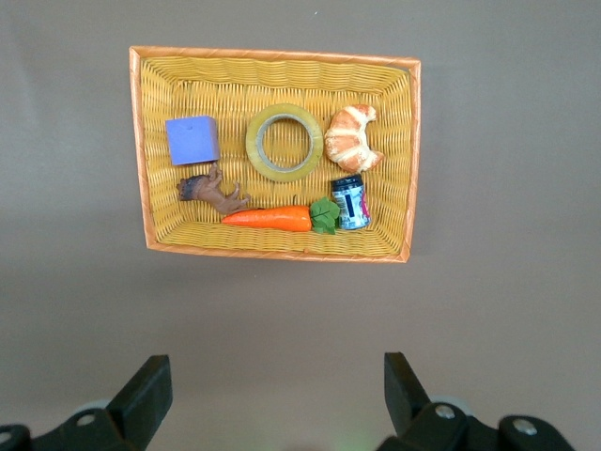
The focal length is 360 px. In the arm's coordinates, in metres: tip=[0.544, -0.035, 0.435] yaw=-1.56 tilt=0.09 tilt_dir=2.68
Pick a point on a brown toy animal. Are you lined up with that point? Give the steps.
Brown toy animal: pixel (199, 187)
Going straight down, the gripper lands at: (304, 213)
Offset right in the image ≈ -0.159 m
Offset up in the image ≈ 0.042 m
Image right, in the arm's axes = (cos(yaw), sin(yaw)) = (cos(-1.56), sin(-1.56)) = (0.011, -1.000)
Image up, in the arm's axes = (-sin(yaw), cos(yaw)) = (1.000, 0.011)
Move = offset right · image right + offset up · image up = -0.159 · (0.011, -1.000) + 0.042 · (1.000, 0.011) = (0.040, 0.159) m
New position = tip + move = (0.544, -0.035) + (0.040, 0.159) = (0.584, 0.124) m
Distance to move = √(0.040² + 0.159²) = 0.164 m
Lined up (within 0.02 m)? 0.164 ≥ 0.02, so no
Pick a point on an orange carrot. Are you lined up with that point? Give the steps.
Orange carrot: pixel (293, 218)
Going straight down, the gripper lands at: (304, 213)
Offset right in the image ≈ -0.016 m
Offset up in the image ≈ -0.008 m
Image right, in the arm's axes = (cos(yaw), sin(yaw)) = (cos(-1.56), sin(-1.56)) = (0.011, -1.000)
Image up, in the arm's axes = (-sin(yaw), cos(yaw)) = (1.000, 0.011)
Move = offset right · image right + offset up · image up = -0.016 · (0.011, -1.000) + (-0.008) · (1.000, 0.011) = (-0.008, 0.016) m
New position = tip + move = (0.544, -0.035) + (-0.008, 0.016) = (0.536, -0.019) m
Distance to move = √((-0.008)² + 0.016²) = 0.018 m
Lined up (within 0.02 m)? 0.018 < 0.02, so yes
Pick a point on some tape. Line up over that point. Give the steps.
Tape: pixel (278, 112)
Going straight down, the gripper lands at: (304, 213)
Offset right in the image ≈ -0.035 m
Offset up in the image ≈ 0.150 m
Image right, in the arm's axes = (cos(yaw), sin(yaw)) = (cos(-1.56), sin(-1.56)) = (0.011, -1.000)
Image up, in the arm's axes = (-sin(yaw), cos(yaw)) = (1.000, 0.011)
Move = offset right · image right + offset up · image up = -0.035 · (0.011, -1.000) + 0.150 · (1.000, 0.011) = (0.150, 0.037) m
New position = tip + move = (0.544, -0.035) + (0.150, 0.037) = (0.694, 0.002) m
Distance to move = √(0.150² + 0.037²) = 0.154 m
Lined up already (within 0.02 m)? 0.154 ≥ 0.02, so no
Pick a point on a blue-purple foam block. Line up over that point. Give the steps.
Blue-purple foam block: pixel (191, 135)
Going straight down, the gripper lands at: (304, 213)
Offset right in the image ≈ -0.156 m
Offset up in the image ≈ 0.118 m
Image right, in the arm's axes = (cos(yaw), sin(yaw)) = (cos(-1.56), sin(-1.56)) = (0.011, -1.000)
Image up, in the arm's axes = (-sin(yaw), cos(yaw)) = (1.000, 0.011)
Move = offset right · image right + offset up · image up = -0.156 · (0.011, -1.000) + 0.118 · (1.000, 0.011) = (0.116, 0.157) m
New position = tip + move = (0.544, -0.035) + (0.116, 0.157) = (0.660, 0.122) m
Distance to move = √(0.116² + 0.157²) = 0.195 m
Lined up already (within 0.02 m)? 0.195 ≥ 0.02, so no
